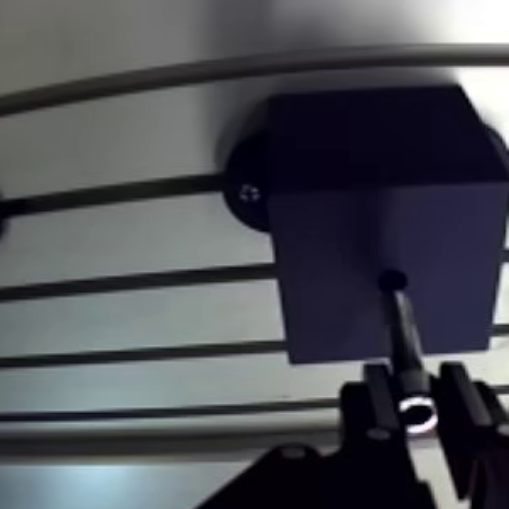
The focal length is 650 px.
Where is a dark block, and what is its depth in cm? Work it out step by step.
Position in the image: (388, 159)
Edge pixels: (270, 231), (507, 215)
Apparent size = sqrt((507 - 270)^2 + (231 - 215)^2) = 238 px
Actual size ≈ 7.3 cm
Distance from the camera = focal length * actual size / apparent size = 650 * 7.3 / 238 = 19.9 cm
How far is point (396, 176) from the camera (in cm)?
18.9
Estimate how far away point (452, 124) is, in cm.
21.0
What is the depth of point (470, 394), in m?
0.155
